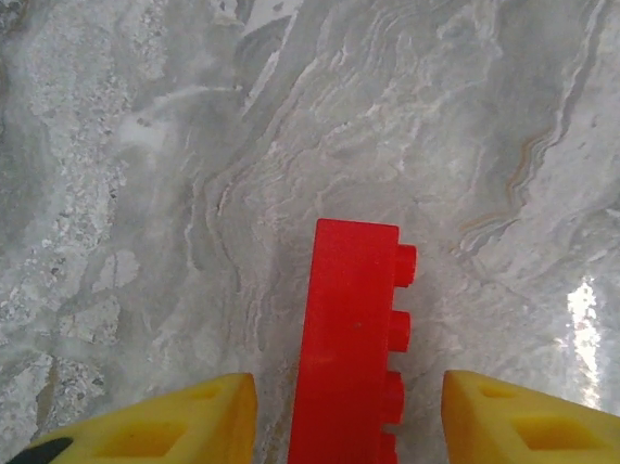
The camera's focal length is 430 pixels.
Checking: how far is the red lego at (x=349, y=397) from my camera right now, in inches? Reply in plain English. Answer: 3.6 inches or so.
